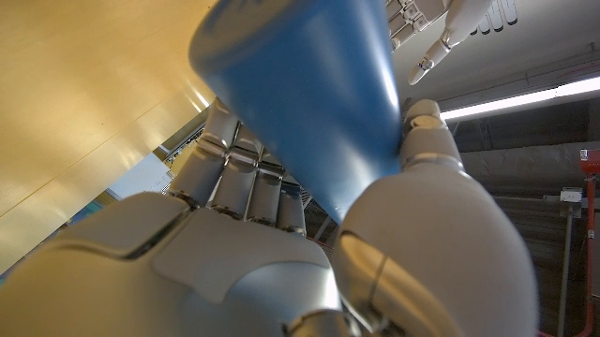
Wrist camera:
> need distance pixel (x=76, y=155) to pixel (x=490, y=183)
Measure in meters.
3.76 meters
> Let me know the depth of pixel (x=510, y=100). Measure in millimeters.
Around 2456 millimeters.
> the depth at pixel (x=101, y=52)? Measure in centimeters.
Its depth is about 20 centimeters.
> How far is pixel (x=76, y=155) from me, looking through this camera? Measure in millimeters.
Close to 362 millimeters.
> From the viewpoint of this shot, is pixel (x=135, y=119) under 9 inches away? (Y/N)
N.
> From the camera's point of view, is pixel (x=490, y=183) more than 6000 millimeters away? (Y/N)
N.
